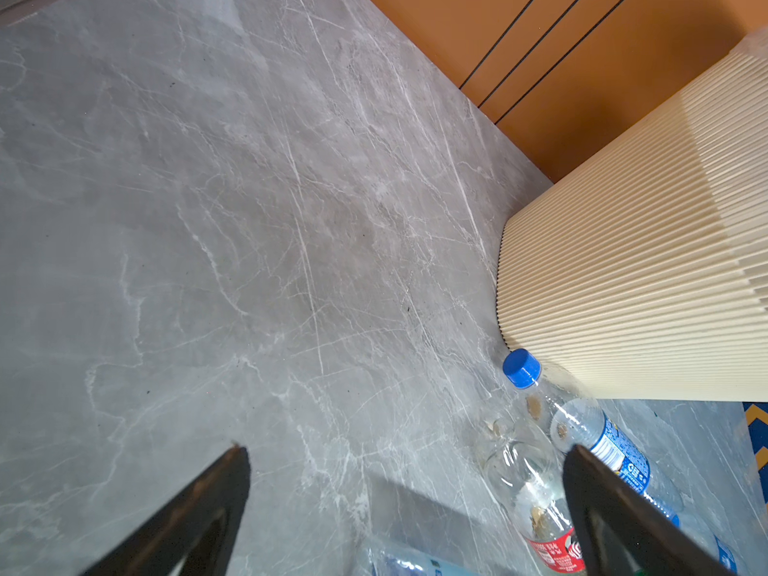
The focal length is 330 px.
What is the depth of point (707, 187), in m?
0.210
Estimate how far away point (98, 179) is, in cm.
20.6
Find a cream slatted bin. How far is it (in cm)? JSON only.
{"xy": [693, 267], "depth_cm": 21.5}
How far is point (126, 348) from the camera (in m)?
0.188
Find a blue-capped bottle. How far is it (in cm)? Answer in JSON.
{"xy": [570, 416], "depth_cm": 29.7}
